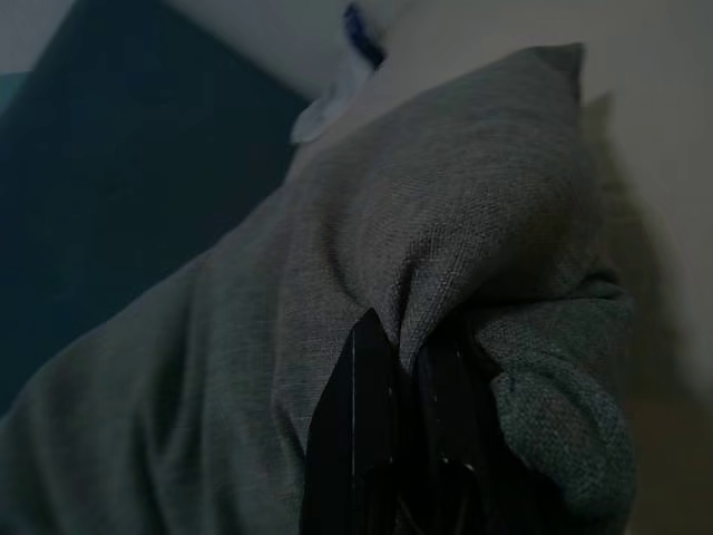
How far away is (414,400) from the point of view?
0.264ft

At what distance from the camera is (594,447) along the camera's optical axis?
0.07m

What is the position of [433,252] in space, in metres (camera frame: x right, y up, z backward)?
(0.015, 0.002, -0.089)

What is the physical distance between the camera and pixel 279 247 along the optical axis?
0.16 meters

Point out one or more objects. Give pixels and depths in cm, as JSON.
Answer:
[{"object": "pillow", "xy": [446, 246], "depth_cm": 8.8}]

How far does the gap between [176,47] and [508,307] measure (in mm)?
1036

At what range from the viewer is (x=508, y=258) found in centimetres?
9.1

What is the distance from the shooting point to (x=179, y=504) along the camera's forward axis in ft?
0.48

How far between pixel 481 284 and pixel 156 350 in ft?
0.44

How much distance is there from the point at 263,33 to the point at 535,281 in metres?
0.91

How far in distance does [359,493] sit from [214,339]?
0.11 metres

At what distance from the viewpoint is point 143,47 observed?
0.91m

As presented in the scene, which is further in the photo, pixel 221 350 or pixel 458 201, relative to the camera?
pixel 221 350

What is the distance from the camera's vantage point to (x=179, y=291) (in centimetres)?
19.0

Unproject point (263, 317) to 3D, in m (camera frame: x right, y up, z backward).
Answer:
(-0.030, -0.018, -0.144)

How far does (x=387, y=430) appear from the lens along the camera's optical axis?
0.07 metres

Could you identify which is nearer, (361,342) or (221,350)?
(361,342)

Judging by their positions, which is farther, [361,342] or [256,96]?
[256,96]
